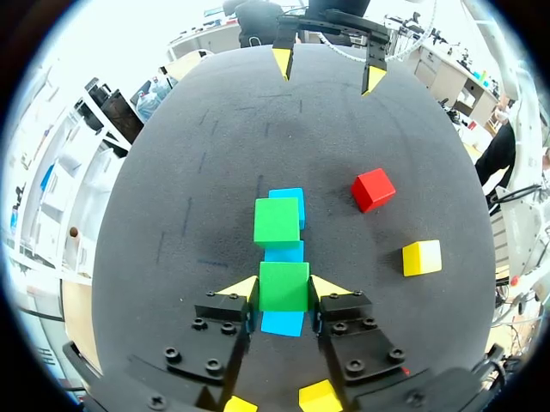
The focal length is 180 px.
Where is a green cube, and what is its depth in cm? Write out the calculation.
Location: (284, 287)
Opposite edges: (259, 286), (308, 286)
Size in the image = 308 − 259 = 49 px
Real size ≈ 2.8 cm
Distance = focal length × real size / size in the image = 180 × 2.8 / 49 = 10.3 cm
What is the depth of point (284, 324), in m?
0.117
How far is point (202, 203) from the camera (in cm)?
19.5
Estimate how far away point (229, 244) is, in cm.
17.5
